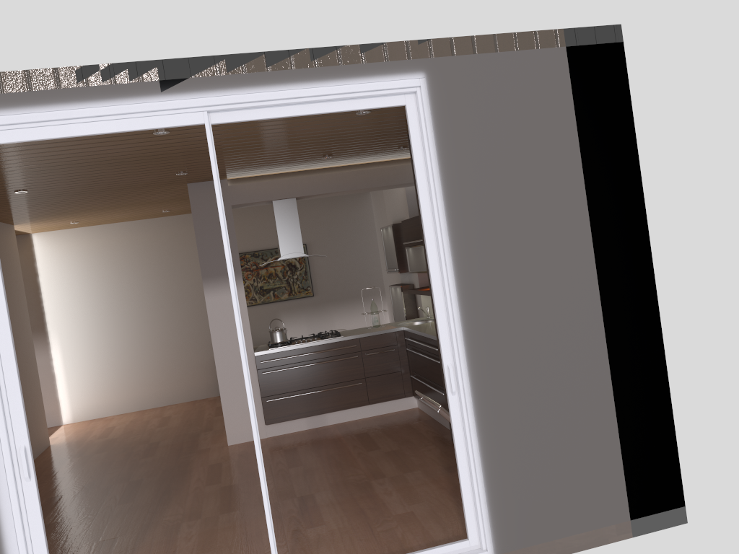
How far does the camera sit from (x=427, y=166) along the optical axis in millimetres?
3417

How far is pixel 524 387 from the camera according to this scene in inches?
138

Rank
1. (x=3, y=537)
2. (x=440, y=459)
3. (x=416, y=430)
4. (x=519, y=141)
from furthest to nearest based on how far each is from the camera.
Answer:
(x=416, y=430)
(x=440, y=459)
(x=519, y=141)
(x=3, y=537)

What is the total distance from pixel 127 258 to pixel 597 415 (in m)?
7.35

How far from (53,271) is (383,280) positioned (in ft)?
15.5

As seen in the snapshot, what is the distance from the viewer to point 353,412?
6.82 meters

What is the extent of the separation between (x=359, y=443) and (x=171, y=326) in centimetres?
440

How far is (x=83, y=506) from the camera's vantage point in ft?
17.4

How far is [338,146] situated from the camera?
18.4ft

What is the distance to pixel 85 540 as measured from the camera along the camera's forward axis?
4.55 metres

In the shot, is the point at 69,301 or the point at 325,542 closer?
the point at 325,542

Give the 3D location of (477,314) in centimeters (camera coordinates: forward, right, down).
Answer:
(345, 58, 20)

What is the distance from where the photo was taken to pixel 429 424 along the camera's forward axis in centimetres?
623

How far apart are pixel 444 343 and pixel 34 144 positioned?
9.23 ft

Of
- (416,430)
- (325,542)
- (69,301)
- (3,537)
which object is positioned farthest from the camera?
(69,301)

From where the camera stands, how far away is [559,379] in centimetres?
355

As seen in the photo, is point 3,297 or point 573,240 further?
point 573,240

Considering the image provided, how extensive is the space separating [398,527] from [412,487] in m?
0.65

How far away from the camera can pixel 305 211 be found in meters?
9.65

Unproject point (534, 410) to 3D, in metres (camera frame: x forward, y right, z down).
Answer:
(3.52, 0.91, 0.73)

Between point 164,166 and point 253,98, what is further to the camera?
point 164,166

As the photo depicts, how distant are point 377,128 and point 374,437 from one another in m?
2.87

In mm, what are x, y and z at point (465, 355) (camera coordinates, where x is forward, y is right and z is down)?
(3436, 517, 420)
